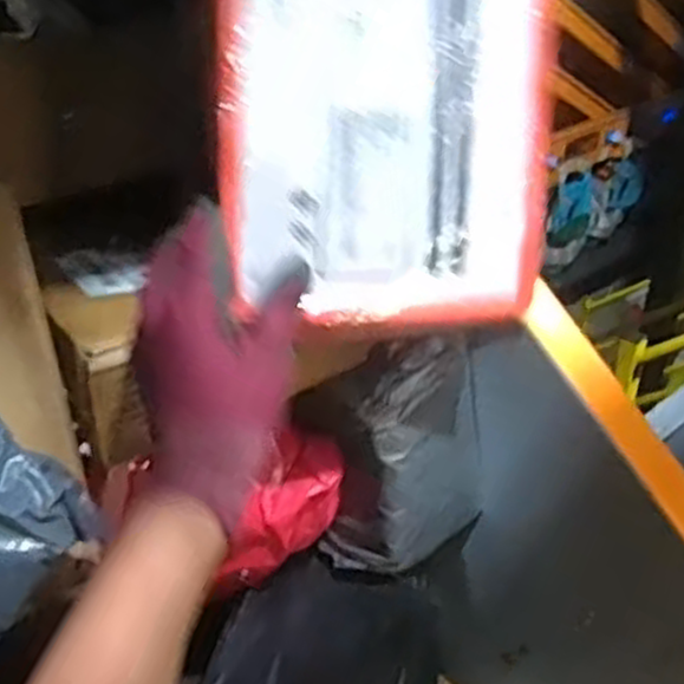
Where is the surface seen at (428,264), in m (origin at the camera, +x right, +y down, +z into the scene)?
(0.047, -0.043, 0.511)

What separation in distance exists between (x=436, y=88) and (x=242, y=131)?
0.348 ft

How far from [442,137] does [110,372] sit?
22.3 centimetres

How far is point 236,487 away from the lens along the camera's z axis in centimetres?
43.8

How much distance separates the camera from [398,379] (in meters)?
0.592

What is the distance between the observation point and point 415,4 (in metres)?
0.467

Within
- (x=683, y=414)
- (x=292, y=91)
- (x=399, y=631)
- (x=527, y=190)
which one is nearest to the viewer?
(x=292, y=91)

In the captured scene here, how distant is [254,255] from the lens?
1.553ft

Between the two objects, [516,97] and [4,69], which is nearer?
[516,97]

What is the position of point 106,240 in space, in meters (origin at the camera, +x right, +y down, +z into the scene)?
(-0.165, -0.071, 0.644)

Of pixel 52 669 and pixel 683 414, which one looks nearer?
pixel 52 669

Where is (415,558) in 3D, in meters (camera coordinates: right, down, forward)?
(0.051, 0.151, 0.661)

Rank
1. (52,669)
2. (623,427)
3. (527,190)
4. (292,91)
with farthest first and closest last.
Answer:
(623,427) > (527,190) > (292,91) > (52,669)

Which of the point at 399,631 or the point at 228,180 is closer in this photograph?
the point at 228,180

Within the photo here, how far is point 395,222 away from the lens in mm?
498

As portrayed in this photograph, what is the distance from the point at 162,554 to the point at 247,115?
0.212 meters

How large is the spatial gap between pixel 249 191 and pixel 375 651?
0.330 metres

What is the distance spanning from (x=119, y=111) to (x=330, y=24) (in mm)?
232

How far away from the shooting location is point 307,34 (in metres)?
0.453

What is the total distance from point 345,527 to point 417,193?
284mm

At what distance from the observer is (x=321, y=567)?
0.700 m

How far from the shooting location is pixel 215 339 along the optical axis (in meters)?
0.442

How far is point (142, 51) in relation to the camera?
625 millimetres
